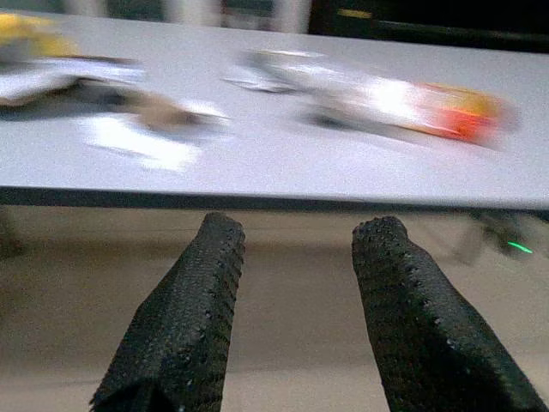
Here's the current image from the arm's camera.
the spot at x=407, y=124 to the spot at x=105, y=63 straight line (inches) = 15
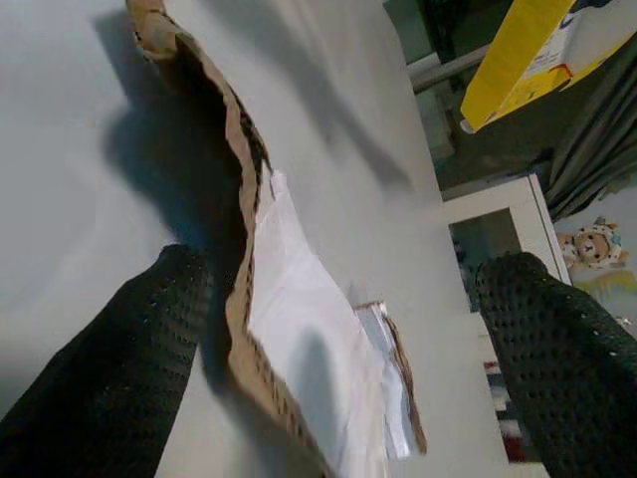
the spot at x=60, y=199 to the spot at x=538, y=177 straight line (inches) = 56
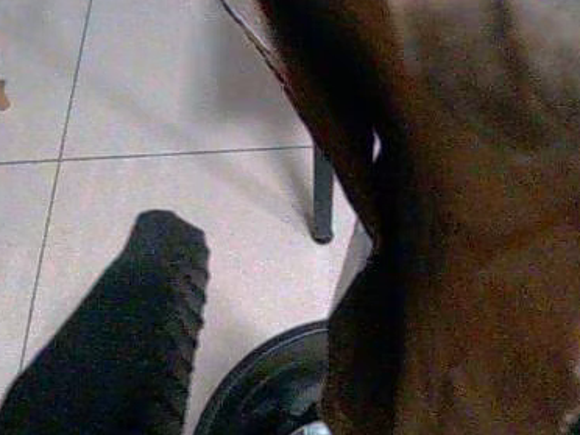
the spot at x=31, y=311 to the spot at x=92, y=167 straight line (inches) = 9
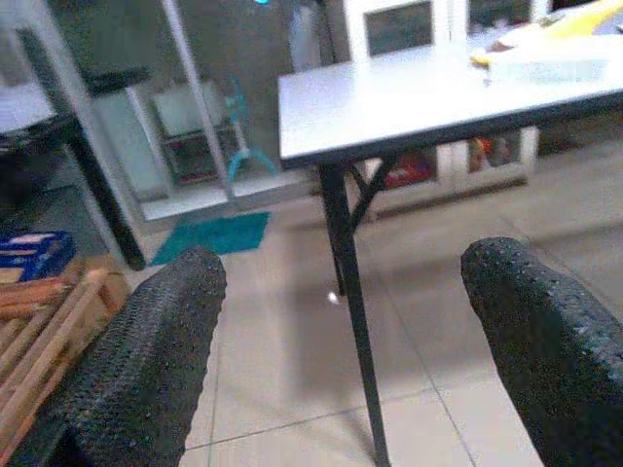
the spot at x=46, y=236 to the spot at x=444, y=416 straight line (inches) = 43
